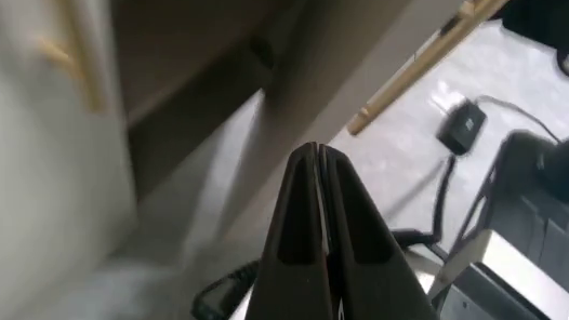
The z-distance from the camera to the spot at pixel (166, 312) is 65.6 centimeters.
The z-distance from the camera to the spot at pixel (40, 37) is 16.8 centimeters.
The z-distance from the camera to the spot at pixel (143, 181) is 62.5 centimeters.
The z-distance from the camera to the spot at pixel (47, 156) is 23.8 centimeters.
The z-distance from the camera to the spot at pixel (11, 52) is 16.1 centimeters.
